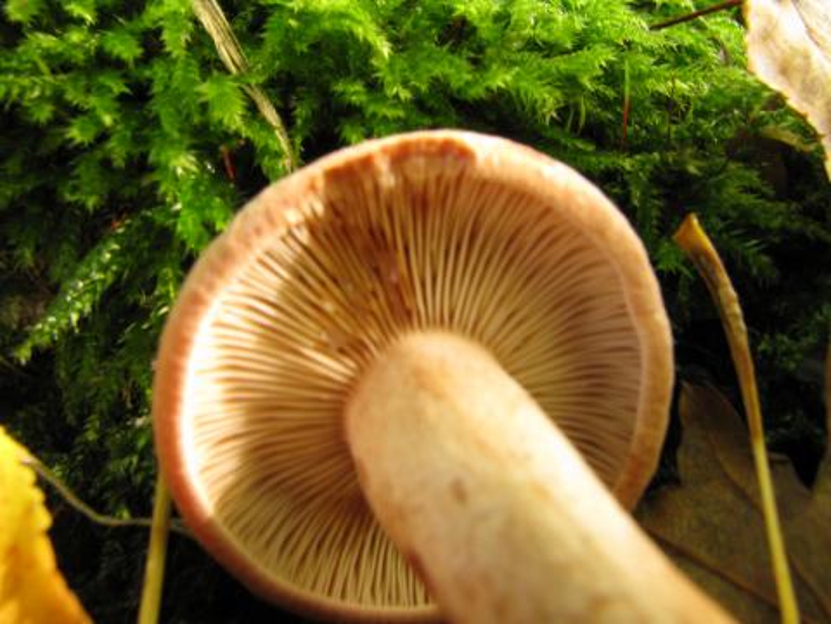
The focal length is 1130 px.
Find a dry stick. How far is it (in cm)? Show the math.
Location: (90, 510)
Endpoints: (23, 461), (193, 536)
Apparent size = √((193 - 23)² + (536 - 461)²) = 186 px
Real size ≈ 2.3 cm
Depth = focal length × real size / apparent size = 1130 × 2.3 / 186 = 14.0 cm
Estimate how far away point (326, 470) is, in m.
0.143
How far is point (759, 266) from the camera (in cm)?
16.0
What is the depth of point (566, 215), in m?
0.127
